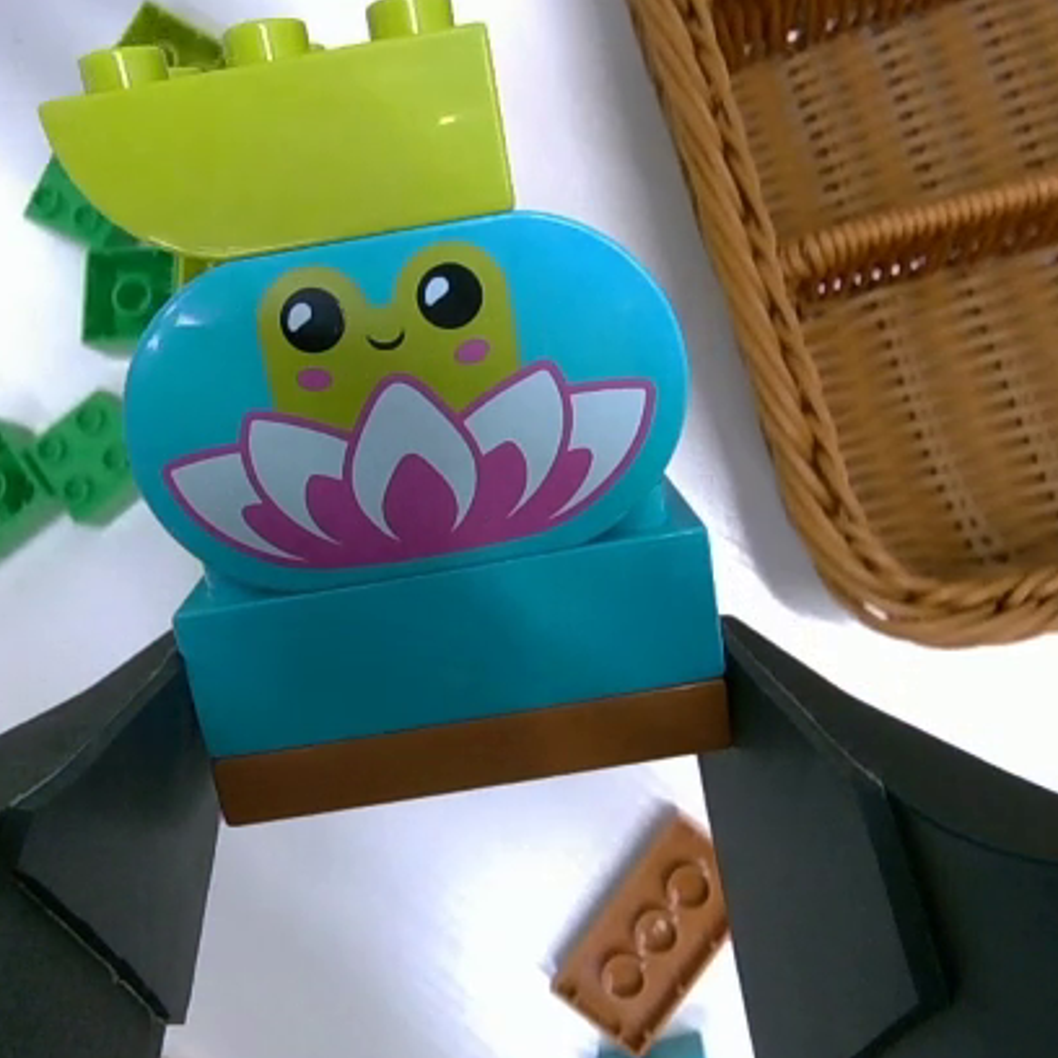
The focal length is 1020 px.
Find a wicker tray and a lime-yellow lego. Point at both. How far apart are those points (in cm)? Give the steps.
Wicker tray: pixel (1015, 299), depth ~ 29.9 cm
Lime-yellow lego: pixel (304, 143), depth ~ 10.4 cm
Difference across the image ~ 17.6 cm
Depth difference = 29.9 - 10.4 = 19.5 cm
Straight-line distance = sqrt(difference across the image**2 + depth difference**2) = sqrt(17.6**2 + 19.5**2) = 26.3 cm
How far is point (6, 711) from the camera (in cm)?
33.5
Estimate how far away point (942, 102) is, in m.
0.310
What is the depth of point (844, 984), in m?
0.088
